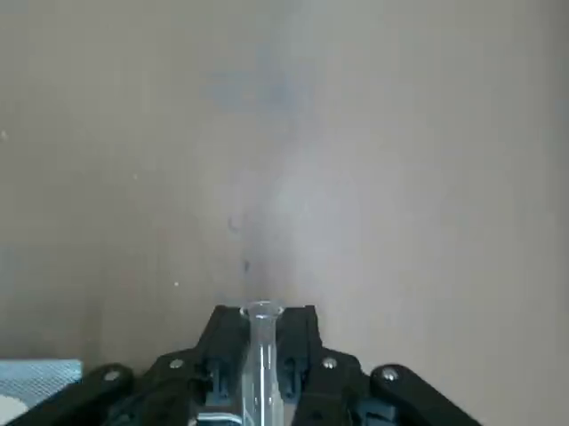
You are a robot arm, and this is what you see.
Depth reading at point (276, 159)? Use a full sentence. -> From where the picture was taken, point (276, 159) is about 29.7 cm away.
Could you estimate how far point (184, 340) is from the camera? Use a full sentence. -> The estimated depth of point (184, 340) from the camera is 26.9 cm.
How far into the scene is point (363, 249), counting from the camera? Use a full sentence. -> Point (363, 249) appears at a camera distance of 28.5 cm.
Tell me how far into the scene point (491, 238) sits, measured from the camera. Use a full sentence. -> The distance from the camera to point (491, 238) is 29.1 cm.
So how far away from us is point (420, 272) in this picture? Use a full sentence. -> In this image, the depth of point (420, 272) is roughly 28.4 cm.
